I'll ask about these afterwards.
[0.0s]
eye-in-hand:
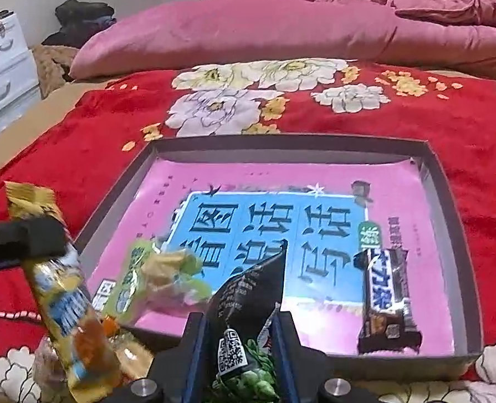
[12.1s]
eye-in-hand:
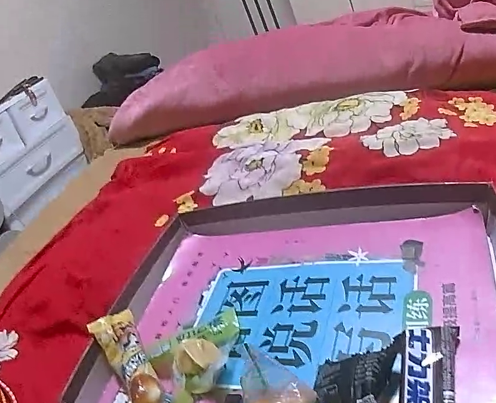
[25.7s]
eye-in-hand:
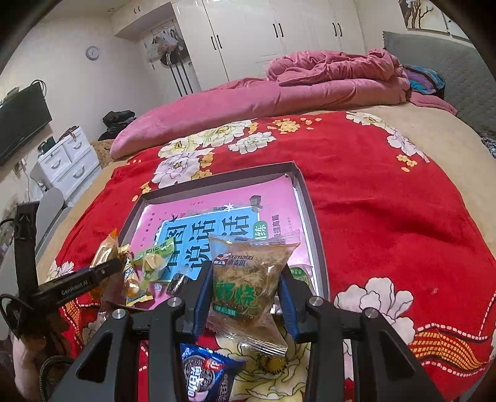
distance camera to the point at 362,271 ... 0.170 m
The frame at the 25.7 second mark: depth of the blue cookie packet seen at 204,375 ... 0.123 m
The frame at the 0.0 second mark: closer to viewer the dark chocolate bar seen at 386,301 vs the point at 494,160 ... the dark chocolate bar seen at 386,301
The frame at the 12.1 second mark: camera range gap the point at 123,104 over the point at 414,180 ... 0.640 m
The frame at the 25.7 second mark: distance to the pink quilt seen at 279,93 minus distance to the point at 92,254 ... 0.241 m
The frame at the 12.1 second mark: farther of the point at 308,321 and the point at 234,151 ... the point at 234,151
